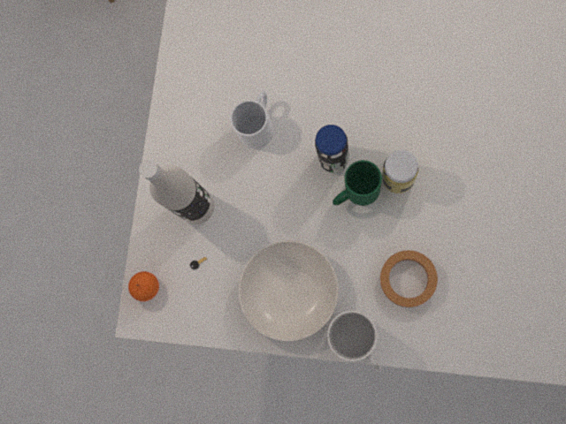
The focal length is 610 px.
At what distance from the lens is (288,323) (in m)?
1.21

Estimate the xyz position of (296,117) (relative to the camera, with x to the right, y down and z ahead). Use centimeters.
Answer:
(2.9, -20.2, 129.8)

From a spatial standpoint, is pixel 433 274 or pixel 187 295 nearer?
pixel 433 274

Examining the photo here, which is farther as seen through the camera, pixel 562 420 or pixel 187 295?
pixel 562 420

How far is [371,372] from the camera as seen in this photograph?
6.181 ft

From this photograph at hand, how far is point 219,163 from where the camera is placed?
1.30 m

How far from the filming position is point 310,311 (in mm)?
1208

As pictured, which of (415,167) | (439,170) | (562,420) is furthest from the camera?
(562,420)

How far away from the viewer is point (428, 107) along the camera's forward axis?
1.27 m

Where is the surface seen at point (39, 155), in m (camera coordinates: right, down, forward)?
(-0.851, -0.199, 2.167)

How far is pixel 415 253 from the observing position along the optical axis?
1187 mm

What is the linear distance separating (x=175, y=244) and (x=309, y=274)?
0.944 ft

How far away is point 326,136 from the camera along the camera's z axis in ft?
3.75

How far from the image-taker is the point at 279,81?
1319 mm

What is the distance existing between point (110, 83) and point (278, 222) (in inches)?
47.46

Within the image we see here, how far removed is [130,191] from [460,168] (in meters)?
1.24

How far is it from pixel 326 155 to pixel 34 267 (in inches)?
52.83
